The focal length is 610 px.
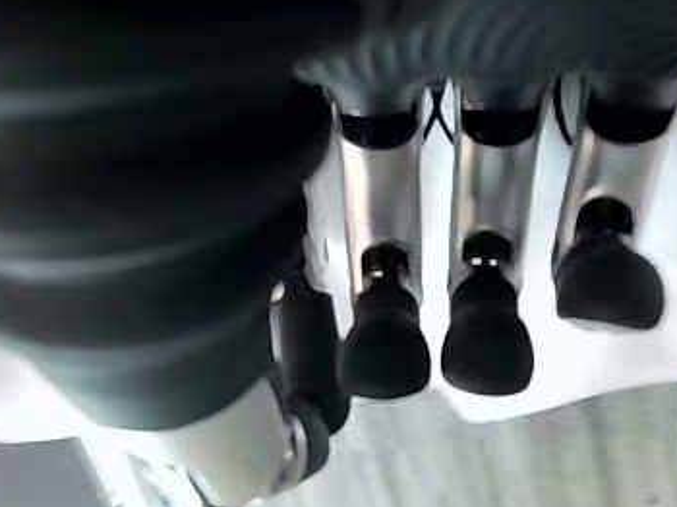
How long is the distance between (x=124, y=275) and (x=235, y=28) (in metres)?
0.03

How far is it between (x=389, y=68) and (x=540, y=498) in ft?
2.24

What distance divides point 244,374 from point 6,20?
49 mm

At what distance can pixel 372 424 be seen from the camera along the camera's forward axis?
2.793ft

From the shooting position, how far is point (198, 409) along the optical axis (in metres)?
0.09

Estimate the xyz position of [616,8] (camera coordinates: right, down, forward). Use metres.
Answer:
(0.038, -0.033, 0.089)

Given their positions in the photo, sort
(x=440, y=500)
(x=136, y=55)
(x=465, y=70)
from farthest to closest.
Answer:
(x=440, y=500), (x=465, y=70), (x=136, y=55)

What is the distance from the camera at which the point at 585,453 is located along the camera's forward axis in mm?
594

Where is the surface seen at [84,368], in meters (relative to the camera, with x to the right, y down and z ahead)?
(-0.030, 0.014, 0.074)

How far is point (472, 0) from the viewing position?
8.8 centimetres

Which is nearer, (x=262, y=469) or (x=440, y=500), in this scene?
(x=262, y=469)

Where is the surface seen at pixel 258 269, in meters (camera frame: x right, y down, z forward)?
(-0.010, 0.002, 0.078)

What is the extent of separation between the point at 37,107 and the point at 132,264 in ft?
0.06

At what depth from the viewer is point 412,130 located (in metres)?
0.12

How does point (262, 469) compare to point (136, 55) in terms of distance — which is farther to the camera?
point (262, 469)

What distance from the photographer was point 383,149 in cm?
11.8

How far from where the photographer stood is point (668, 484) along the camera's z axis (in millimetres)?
532

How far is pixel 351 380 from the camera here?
0.434 ft

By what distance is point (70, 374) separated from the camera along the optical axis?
0.07 m

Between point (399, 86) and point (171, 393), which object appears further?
point (399, 86)

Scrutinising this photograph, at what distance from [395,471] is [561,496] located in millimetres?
275

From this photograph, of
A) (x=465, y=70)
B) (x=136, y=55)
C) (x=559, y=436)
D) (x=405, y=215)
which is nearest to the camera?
(x=136, y=55)

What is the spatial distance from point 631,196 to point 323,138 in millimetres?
67
